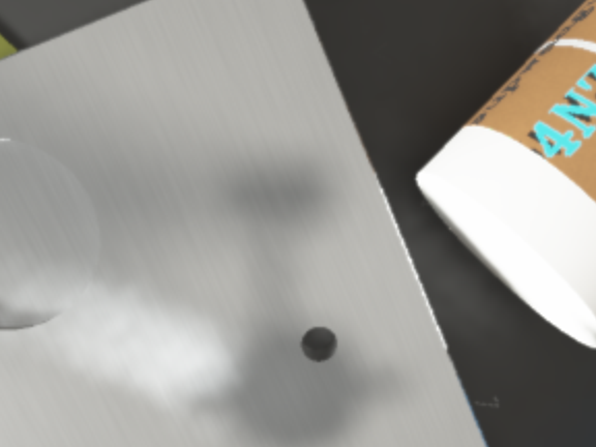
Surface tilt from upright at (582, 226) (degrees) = 83°
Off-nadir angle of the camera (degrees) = 3°
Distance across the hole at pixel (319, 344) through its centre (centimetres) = 0.9 cm
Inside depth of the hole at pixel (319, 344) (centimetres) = 1.3 cm
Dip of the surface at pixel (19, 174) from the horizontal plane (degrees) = 0°
